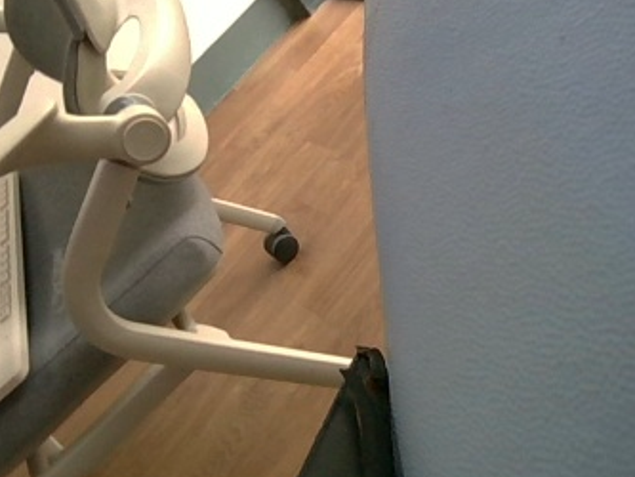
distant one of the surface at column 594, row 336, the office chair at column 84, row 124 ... The office chair at column 84, row 124.
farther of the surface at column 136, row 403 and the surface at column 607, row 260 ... The surface at column 136, row 403.
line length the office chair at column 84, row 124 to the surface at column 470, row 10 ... 18.9 inches.
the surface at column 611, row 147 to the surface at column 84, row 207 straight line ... 21.4 inches.
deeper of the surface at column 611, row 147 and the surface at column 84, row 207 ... The surface at column 84, row 207.
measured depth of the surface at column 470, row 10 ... 2.9 inches.
